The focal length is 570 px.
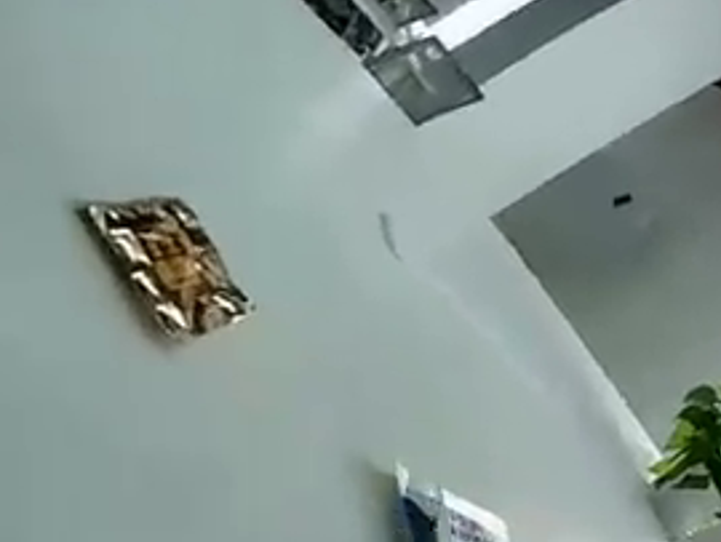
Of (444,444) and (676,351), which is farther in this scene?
(676,351)

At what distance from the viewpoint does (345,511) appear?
20.4 cm

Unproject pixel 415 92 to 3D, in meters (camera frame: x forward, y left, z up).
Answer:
(2.172, -0.196, 0.717)

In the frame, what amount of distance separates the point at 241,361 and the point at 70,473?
0.094 meters

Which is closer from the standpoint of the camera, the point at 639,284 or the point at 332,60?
the point at 332,60

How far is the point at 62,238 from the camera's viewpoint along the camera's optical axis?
170mm

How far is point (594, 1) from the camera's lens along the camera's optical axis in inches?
102.68

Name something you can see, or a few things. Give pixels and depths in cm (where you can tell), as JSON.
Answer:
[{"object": "gold foil packet", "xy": [164, 265], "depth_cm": 20.4}, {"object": "blue-and-white sachet", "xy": [447, 535]}]

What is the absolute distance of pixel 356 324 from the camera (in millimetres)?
317

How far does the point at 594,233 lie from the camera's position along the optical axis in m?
3.348

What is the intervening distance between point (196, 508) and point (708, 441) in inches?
41.05

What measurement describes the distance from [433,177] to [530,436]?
47.6 cm

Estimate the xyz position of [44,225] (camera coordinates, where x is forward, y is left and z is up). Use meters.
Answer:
(0.166, 0.106, 0.019)

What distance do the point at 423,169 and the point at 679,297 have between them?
2.550 m

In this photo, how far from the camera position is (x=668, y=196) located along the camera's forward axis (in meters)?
3.174

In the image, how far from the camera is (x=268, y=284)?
265mm

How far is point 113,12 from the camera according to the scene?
293mm

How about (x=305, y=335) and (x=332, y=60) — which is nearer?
(x=305, y=335)
